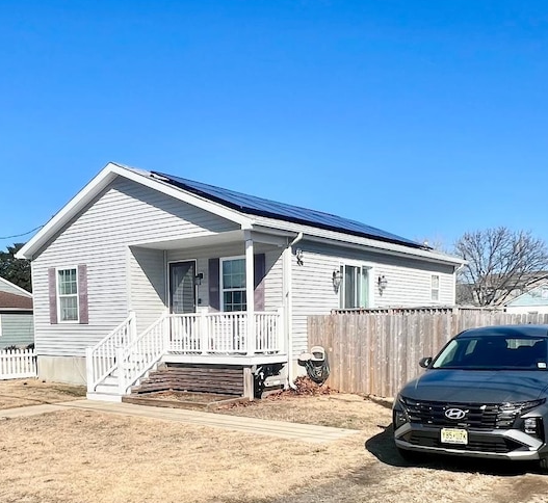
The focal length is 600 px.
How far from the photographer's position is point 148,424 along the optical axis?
1001cm

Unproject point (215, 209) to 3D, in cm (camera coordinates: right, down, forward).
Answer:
(-127, -91, 1322)

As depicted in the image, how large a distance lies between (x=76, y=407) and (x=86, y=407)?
0.21 m

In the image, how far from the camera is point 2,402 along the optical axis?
43.4 ft

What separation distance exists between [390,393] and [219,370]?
3.75m

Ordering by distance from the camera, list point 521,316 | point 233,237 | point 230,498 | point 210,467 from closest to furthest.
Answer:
point 230,498, point 210,467, point 521,316, point 233,237

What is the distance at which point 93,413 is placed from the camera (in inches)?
453

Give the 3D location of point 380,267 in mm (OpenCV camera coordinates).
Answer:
(3005, 458, 16941)

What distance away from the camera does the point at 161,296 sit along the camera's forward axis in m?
16.3

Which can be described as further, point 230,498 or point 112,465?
point 112,465

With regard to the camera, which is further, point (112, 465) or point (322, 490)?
point (112, 465)

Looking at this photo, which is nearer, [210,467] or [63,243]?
[210,467]

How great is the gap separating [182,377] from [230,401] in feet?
7.02

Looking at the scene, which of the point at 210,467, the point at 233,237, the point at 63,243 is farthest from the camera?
the point at 63,243

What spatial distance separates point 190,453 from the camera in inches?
304

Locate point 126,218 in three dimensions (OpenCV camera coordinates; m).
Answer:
(-3.81, -0.84, 15.76)

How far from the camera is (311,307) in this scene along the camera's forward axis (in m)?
14.4

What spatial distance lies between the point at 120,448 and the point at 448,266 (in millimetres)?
15246

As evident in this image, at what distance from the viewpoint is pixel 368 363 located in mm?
13102

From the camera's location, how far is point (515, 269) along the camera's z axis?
4308cm

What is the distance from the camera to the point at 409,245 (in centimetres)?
1937

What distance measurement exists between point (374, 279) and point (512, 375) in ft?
32.6

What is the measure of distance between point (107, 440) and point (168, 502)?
11.3 ft
